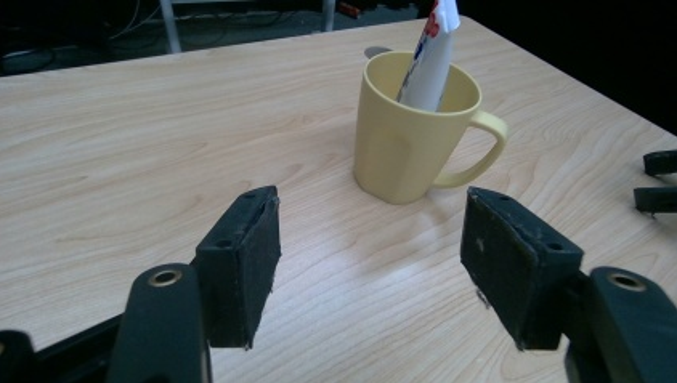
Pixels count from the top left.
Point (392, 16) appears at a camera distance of 89.7 inches.
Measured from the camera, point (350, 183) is 12.4 inches away.
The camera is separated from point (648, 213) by 13.3 inches.
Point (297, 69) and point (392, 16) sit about 83.9 inches from each other.
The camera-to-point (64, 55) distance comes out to 59.9 inches.
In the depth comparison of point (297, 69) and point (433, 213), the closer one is point (433, 213).
